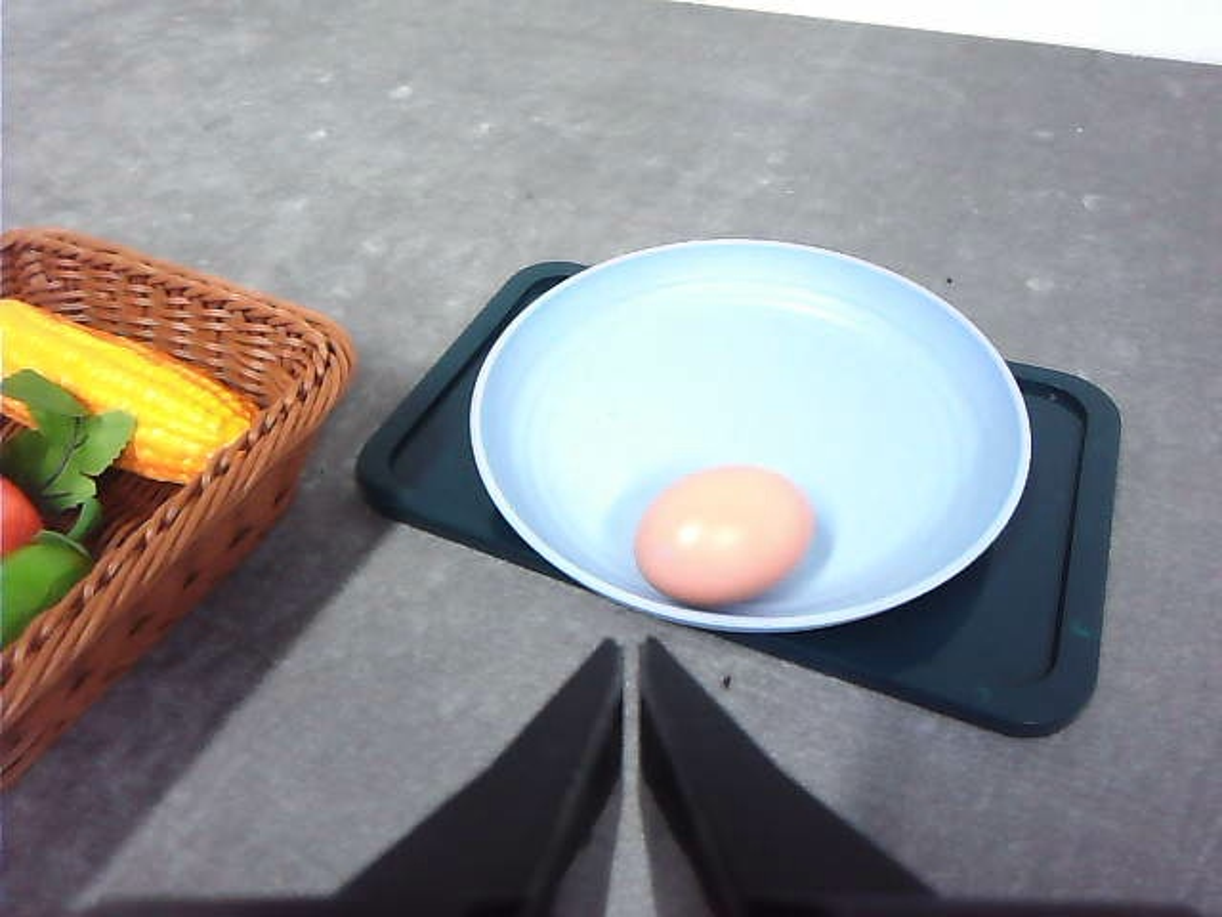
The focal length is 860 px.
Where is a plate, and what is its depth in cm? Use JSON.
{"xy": [799, 362], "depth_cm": 35.9}
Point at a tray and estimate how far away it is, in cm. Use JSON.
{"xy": [995, 650], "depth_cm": 27.3}
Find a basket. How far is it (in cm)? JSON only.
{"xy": [167, 543], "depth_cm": 24.3}
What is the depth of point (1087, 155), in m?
0.483
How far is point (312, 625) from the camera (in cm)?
29.4
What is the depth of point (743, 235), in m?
0.444
